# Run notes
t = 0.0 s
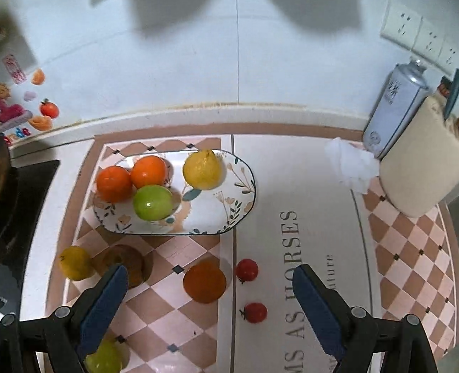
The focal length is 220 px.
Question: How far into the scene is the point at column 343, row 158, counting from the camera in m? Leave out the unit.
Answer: 0.396

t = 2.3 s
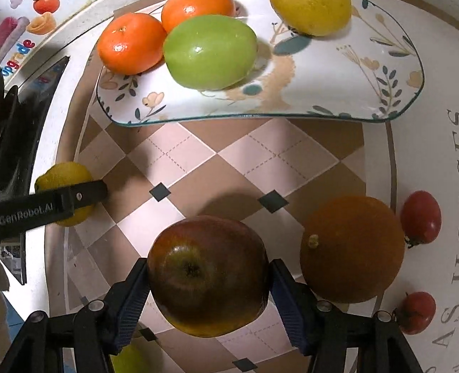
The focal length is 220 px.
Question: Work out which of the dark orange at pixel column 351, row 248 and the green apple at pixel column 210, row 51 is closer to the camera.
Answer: dark orange

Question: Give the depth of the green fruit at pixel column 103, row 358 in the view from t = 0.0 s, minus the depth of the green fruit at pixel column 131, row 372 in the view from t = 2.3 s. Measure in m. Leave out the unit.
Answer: 0.080

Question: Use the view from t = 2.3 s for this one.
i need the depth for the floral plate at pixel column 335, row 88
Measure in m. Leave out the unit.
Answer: 0.127

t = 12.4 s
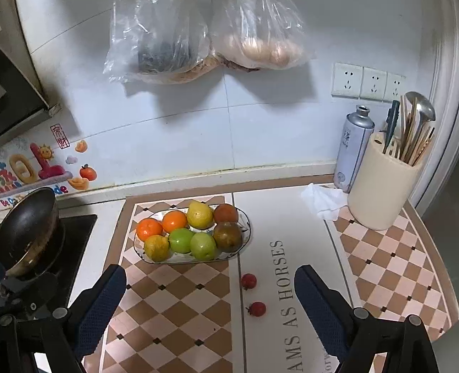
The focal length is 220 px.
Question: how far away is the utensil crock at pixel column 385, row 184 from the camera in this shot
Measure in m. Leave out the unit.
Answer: 0.390

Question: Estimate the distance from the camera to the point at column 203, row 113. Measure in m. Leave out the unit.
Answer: 0.495

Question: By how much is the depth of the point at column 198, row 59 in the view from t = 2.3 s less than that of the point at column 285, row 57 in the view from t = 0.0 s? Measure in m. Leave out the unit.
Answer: 0.225

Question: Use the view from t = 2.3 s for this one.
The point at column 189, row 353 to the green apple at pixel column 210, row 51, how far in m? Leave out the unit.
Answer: 0.202

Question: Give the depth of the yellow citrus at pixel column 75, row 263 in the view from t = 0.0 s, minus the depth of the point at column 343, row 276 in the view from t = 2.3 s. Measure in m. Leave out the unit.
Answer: 0.171

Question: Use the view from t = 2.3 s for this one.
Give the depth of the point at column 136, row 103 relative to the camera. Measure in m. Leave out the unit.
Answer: 0.162

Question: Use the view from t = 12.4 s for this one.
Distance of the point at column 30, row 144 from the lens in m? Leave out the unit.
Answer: 0.460

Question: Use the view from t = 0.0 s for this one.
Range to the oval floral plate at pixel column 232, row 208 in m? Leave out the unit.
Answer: 0.338

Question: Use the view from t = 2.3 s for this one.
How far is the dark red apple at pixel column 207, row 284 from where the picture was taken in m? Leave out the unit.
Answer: 0.079

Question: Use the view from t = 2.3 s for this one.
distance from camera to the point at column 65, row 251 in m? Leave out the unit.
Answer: 0.178

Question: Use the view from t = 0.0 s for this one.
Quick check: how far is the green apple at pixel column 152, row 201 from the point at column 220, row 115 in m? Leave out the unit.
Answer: 0.238

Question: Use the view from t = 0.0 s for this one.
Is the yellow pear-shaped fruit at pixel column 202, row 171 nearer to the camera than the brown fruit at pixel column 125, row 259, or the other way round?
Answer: brown fruit

